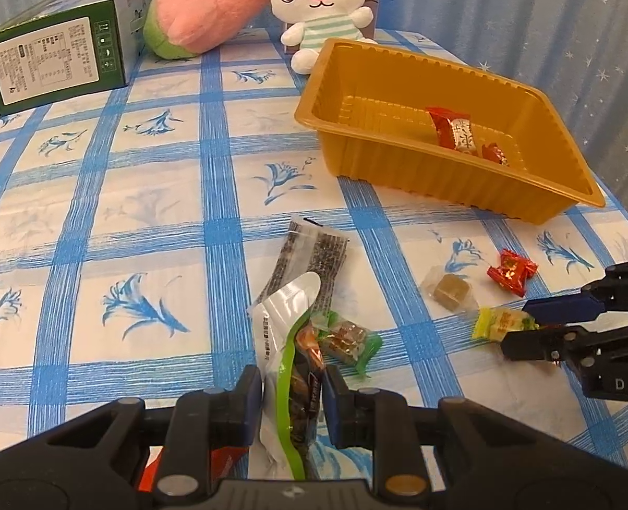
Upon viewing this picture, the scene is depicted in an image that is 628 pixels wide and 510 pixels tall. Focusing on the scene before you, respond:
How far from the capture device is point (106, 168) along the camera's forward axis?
32.1 centimetres

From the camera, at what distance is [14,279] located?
9.17 inches

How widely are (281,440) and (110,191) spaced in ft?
0.895

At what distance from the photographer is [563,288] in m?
0.279

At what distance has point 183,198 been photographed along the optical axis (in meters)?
0.303

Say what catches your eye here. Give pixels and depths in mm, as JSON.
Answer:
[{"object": "blue checked tablecloth", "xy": [93, 209], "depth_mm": 287}]

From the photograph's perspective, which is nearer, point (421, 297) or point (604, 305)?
point (604, 305)

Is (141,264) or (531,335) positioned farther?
(141,264)

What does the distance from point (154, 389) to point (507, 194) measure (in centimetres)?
30.2

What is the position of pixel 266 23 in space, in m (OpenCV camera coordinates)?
(-0.081, -0.431, 0.628)

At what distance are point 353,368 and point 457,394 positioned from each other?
6.8 cm

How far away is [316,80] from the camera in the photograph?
0.319m

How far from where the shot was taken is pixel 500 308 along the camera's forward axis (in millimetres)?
260

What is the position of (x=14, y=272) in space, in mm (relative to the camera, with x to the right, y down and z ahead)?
(-231, 10, 237)

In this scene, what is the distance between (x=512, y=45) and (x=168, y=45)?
69.8 centimetres

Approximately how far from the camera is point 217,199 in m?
0.306

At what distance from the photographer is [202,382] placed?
8.11 inches

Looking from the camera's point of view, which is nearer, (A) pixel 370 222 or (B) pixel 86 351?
(B) pixel 86 351
